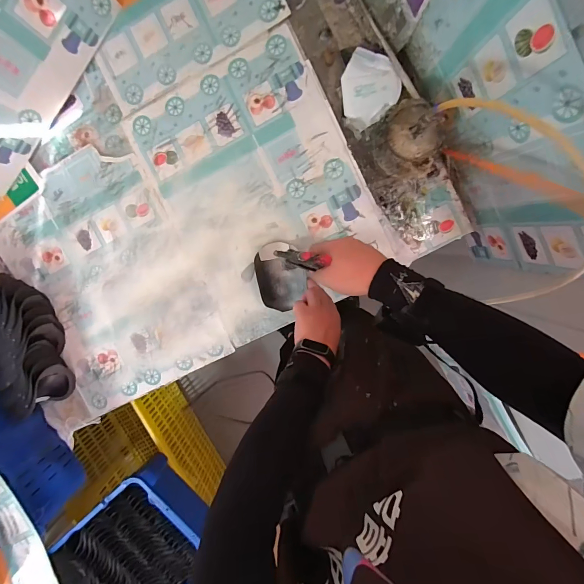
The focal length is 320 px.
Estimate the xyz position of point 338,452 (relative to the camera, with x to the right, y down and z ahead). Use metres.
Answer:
(0.056, 0.192, 0.392)

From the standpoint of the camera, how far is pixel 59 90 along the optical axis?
0.64 metres

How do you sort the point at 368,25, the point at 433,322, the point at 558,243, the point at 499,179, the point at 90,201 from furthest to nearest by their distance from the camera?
the point at 90,201, the point at 368,25, the point at 499,179, the point at 558,243, the point at 433,322

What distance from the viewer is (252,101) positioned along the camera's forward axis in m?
0.63

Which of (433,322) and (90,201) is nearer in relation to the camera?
(433,322)

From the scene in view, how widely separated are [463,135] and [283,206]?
13.55 inches

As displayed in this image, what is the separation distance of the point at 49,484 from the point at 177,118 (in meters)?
0.84

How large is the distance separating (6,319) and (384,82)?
34.38 inches

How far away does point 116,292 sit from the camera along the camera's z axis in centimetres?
71.8

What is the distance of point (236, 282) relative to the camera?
689mm

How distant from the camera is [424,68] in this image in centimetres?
56.6

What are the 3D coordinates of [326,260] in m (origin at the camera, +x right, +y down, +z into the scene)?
(0.047, -0.043, 0.440)

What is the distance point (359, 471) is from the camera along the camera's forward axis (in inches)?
13.51

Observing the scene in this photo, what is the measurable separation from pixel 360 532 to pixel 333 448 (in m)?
0.10

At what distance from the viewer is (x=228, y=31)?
0.62m

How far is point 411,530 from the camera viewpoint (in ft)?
0.84

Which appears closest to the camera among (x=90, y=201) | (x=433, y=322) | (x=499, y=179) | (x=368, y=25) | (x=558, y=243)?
(x=433, y=322)

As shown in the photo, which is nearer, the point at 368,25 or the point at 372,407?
the point at 372,407

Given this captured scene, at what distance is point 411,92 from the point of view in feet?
1.94

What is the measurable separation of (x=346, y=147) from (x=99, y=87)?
0.54 metres

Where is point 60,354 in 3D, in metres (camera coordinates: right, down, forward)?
(-0.534, 0.145, 0.733)

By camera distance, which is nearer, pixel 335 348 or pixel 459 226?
pixel 335 348

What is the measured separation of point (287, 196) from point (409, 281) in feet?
1.16
